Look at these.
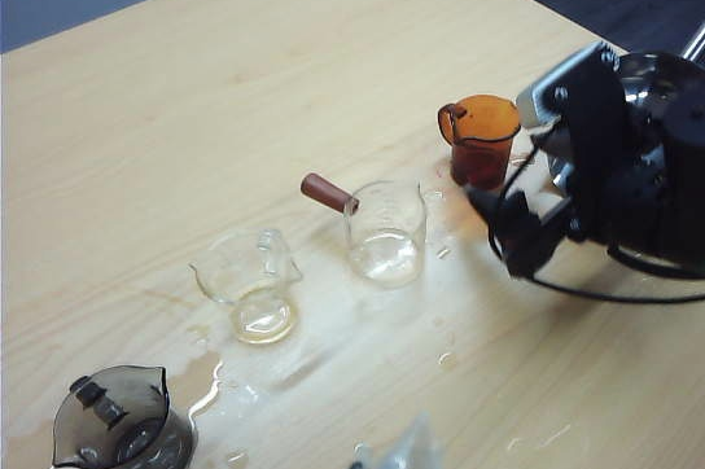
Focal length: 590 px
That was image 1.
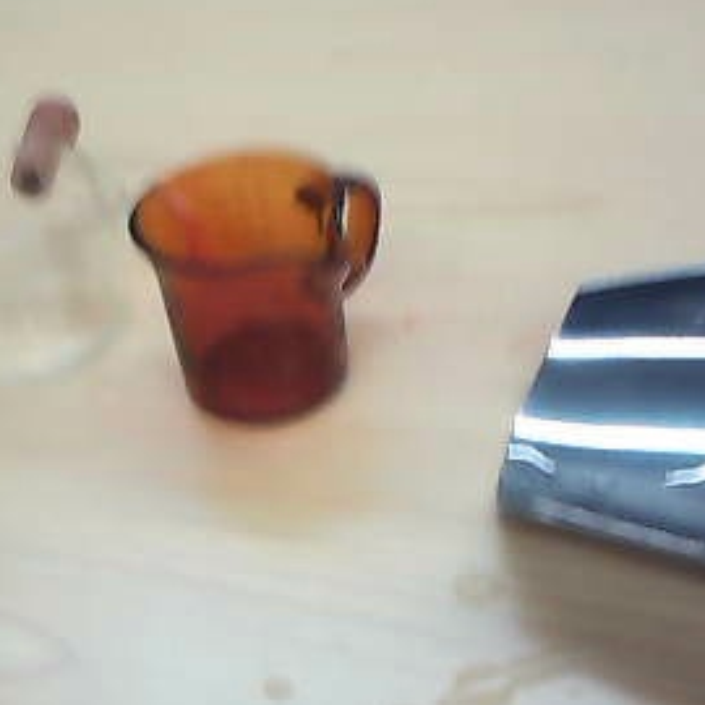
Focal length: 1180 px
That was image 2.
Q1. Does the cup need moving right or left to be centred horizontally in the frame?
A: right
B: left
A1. A

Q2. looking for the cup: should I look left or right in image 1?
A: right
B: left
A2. A

